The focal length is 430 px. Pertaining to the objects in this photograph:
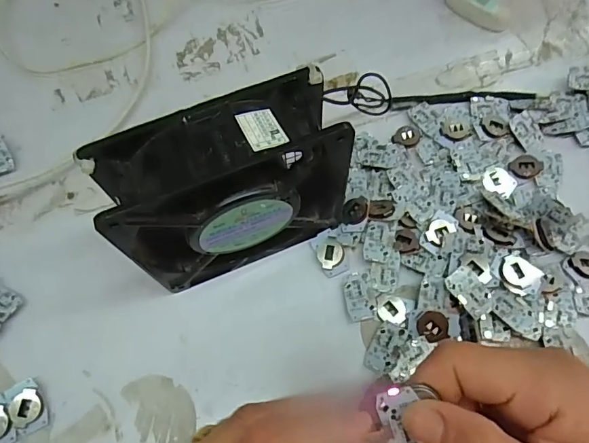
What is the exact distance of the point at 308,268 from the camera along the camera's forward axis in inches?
11.42

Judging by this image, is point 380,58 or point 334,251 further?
point 380,58

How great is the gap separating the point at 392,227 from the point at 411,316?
58mm

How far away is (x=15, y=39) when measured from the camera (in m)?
0.382

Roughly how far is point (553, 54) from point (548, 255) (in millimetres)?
178

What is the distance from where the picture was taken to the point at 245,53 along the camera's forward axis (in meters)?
0.364

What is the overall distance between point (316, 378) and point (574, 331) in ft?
0.523

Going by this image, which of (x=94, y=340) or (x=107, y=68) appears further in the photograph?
(x=107, y=68)

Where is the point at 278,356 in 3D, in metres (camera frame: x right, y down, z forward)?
(-0.010, 0.084, 0.270)

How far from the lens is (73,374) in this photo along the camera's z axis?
0.877 ft

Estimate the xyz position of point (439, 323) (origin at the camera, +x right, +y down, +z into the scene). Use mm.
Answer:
(86, 61, 260)

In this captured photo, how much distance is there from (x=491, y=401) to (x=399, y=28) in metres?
0.307

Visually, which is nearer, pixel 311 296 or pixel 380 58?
pixel 311 296

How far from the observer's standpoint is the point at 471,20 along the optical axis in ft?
1.199

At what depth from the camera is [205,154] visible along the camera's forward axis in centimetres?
18.8

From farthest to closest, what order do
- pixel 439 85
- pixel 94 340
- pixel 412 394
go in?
1. pixel 439 85
2. pixel 94 340
3. pixel 412 394

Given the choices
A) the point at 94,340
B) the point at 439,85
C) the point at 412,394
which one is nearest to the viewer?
the point at 412,394

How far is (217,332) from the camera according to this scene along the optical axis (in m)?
0.277

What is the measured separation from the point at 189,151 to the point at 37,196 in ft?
0.622

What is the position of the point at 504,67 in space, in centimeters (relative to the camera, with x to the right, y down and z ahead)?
(16.8, -12.3, 34.9)

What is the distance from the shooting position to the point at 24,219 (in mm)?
309

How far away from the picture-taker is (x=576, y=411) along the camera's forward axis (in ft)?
0.520

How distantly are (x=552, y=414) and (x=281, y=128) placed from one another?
0.516ft
